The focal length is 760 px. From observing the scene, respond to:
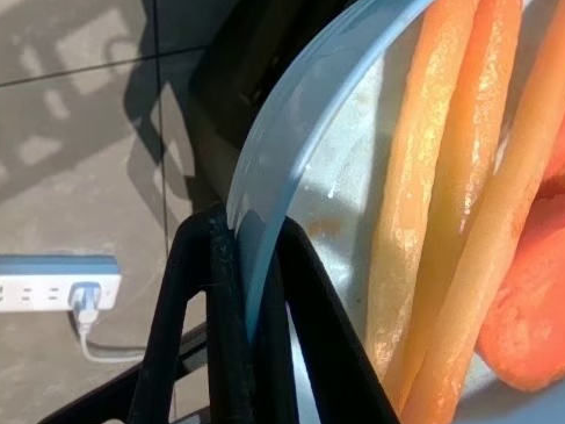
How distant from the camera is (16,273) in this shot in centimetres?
78.2

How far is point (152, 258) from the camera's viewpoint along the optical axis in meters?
0.881

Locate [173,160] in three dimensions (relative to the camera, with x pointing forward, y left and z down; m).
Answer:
(0.805, 0.118, -0.054)

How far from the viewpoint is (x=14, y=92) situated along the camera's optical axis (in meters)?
0.677

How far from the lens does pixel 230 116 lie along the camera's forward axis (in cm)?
60.0

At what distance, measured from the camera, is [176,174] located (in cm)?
81.8

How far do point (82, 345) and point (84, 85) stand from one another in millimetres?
349

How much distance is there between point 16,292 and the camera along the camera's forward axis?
792 millimetres

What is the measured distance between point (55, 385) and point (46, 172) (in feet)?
1.106

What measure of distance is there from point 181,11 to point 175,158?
165mm

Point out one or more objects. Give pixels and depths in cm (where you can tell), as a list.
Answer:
- white power strip [23, 285]: 79.0 cm
- scraps [482, 201]

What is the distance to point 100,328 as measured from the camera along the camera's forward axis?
90.7 centimetres

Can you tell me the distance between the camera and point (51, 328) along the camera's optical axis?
2.871ft

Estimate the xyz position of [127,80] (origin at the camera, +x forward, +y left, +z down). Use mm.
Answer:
(722, 151, -125)
